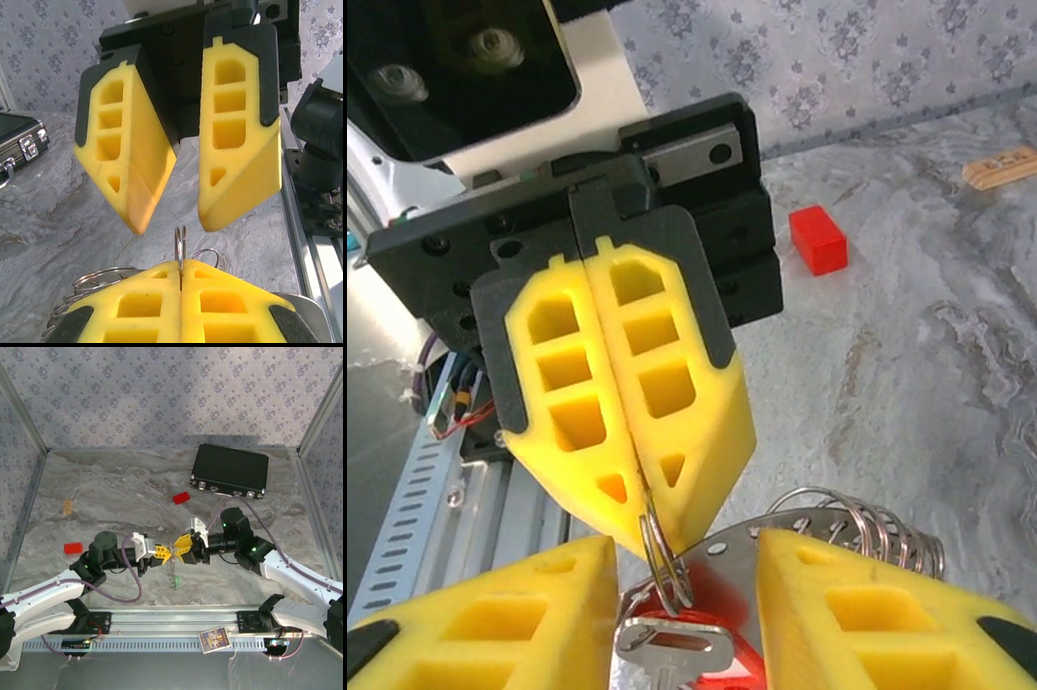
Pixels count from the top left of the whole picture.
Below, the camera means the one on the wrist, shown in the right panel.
jaw tip to the red block located at column 817, row 238 distance - 401 millimeters
